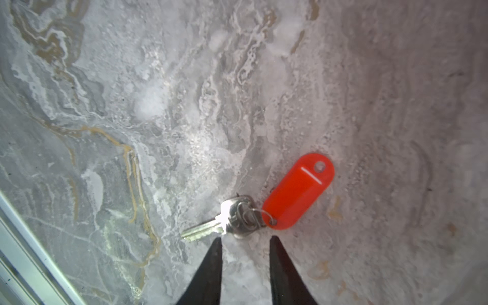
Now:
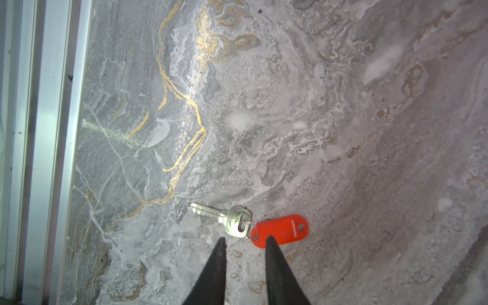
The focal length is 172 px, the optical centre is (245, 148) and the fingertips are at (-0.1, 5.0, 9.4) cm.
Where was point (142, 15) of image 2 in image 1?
out of view
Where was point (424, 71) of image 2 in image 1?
out of view
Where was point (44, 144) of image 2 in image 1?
[31, 274]
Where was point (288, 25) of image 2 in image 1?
out of view
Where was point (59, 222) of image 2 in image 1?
out of view
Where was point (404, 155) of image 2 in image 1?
out of view
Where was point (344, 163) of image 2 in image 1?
[314, 33]
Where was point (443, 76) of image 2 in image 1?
out of view
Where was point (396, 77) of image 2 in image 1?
out of view
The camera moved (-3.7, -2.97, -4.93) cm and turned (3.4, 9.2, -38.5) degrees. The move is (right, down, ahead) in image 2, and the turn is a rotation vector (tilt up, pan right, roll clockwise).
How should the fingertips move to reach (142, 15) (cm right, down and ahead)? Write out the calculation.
Same point in image 1: out of view, so can't triangulate
Depth ≈ 13.4 cm
Right of the camera ≈ -8.1 cm
Down from the camera ≈ -9.8 cm
From the fingertips = (right, down, depth) − fingertips = (-8.1, -9.8, 13.4) − (-0.1, 5.0, 9.4) = (-8.0, -14.8, 4.0) cm
Between the fingers? no
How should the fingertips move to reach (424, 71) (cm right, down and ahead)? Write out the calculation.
Same point in image 1: out of view, so can't triangulate
Depth ≈ 12.4 cm
Right of the camera ≈ 13.0 cm
Down from the camera ≈ -5.3 cm
From the fingertips = (right, down, depth) − fingertips = (13.0, -5.3, 12.4) − (-0.1, 5.0, 9.4) = (13.1, -10.3, 3.0) cm
Between the fingers? no
